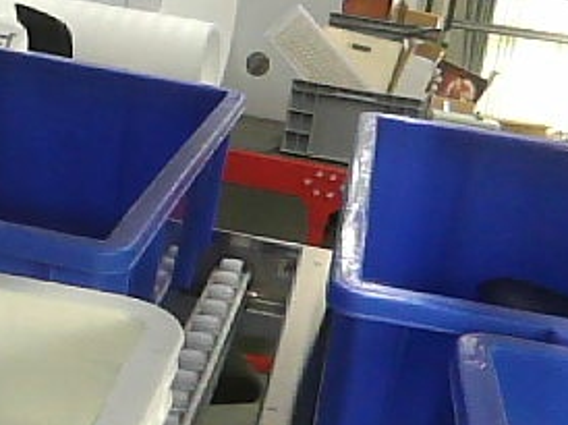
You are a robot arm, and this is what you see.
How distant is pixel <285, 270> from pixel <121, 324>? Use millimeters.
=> around 699 mm
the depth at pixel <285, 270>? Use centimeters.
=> around 103.1 cm
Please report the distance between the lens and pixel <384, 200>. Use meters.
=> around 0.980 m
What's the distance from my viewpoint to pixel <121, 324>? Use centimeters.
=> around 33.5 cm
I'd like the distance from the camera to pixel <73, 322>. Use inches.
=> around 13.2 in
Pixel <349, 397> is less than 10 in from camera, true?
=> no
